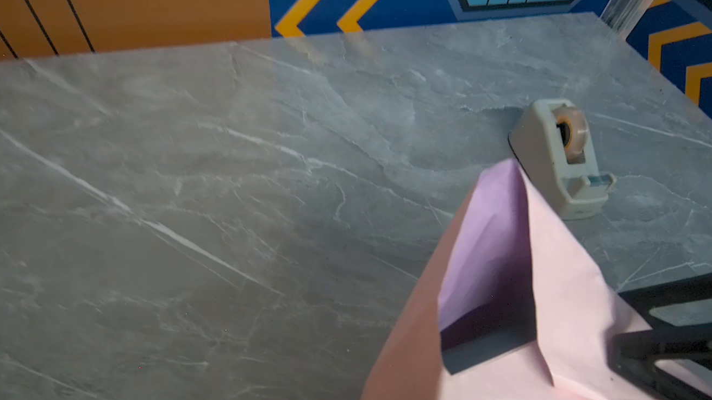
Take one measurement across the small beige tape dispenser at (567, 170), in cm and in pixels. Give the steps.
Actual span ≈ 12.3 cm
Edge pixels: (533, 102), (590, 216)
Apparent span = √((590 - 533)² + (216 - 102)²) = 127 px
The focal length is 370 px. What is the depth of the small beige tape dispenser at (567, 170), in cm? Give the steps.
Distance from the camera = focal length × actual span / apparent span = 370 × 12.3 / 127 = 35.8 cm
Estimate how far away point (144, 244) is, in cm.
29.4
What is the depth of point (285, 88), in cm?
41.4
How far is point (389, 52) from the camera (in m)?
0.476
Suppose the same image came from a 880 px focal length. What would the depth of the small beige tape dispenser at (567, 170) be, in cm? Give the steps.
Distance from the camera = focal length × actual span / apparent span = 880 × 12.3 / 127 = 85.2 cm
